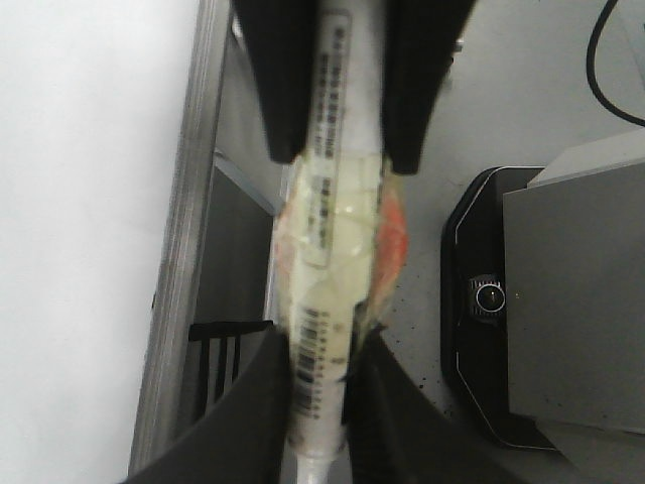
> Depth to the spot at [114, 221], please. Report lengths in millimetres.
244 mm.
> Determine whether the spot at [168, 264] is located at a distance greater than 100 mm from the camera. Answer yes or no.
Yes.
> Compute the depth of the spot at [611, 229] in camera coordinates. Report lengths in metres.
0.594 m.
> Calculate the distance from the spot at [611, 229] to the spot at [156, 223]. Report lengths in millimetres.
543 mm.
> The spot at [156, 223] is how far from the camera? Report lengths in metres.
0.260 m.
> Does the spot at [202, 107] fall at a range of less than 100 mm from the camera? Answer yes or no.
No.
